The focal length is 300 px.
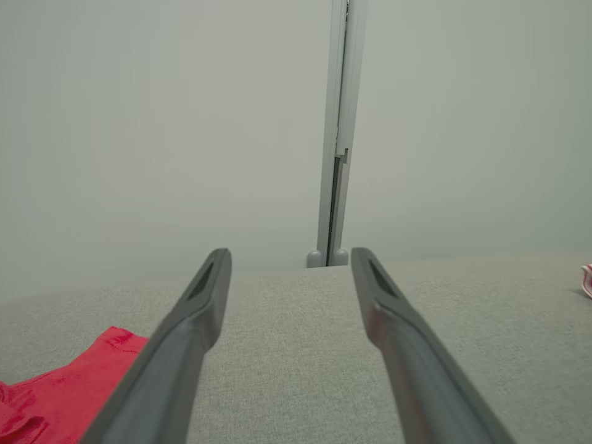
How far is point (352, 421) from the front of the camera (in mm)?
215

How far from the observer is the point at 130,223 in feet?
2.264

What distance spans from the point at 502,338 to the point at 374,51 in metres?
0.599

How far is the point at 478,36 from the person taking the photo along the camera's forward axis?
670mm

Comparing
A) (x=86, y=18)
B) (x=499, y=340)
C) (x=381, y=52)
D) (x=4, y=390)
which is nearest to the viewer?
(x=4, y=390)

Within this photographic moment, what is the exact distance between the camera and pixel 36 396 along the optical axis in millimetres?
225

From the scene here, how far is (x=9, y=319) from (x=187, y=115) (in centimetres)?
45.9

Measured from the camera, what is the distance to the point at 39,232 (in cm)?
65.9

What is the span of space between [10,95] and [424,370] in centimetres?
80.6

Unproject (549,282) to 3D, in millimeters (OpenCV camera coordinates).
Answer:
(368, 87, 422)

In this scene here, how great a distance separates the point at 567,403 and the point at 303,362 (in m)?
0.220

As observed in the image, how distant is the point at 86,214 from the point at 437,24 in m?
0.870

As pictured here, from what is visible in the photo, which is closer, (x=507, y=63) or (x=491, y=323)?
(x=491, y=323)

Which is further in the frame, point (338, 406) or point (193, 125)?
point (193, 125)

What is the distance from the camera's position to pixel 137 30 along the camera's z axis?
1.859 feet

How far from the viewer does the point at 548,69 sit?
2.367 feet

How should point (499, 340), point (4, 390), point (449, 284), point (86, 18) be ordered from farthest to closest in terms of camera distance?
point (86, 18), point (449, 284), point (499, 340), point (4, 390)

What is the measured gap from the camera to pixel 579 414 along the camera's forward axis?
0.719ft

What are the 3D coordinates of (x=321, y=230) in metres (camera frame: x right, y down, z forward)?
(0.067, 0.023, 0.783)

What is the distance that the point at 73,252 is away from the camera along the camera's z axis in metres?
0.689

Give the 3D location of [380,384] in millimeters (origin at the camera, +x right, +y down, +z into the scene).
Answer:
(71, 137, 245)

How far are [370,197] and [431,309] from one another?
45.6cm

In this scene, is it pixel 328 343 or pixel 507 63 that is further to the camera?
pixel 507 63
